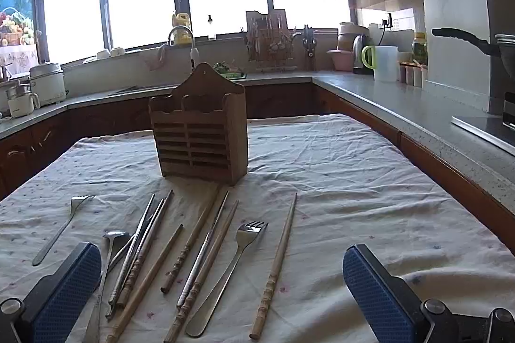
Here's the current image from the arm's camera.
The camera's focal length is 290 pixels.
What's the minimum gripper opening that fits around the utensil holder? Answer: 15.7 cm
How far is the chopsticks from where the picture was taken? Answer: 26.3 cm
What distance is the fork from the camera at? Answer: 31.0 cm
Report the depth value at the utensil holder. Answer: 43.7 cm
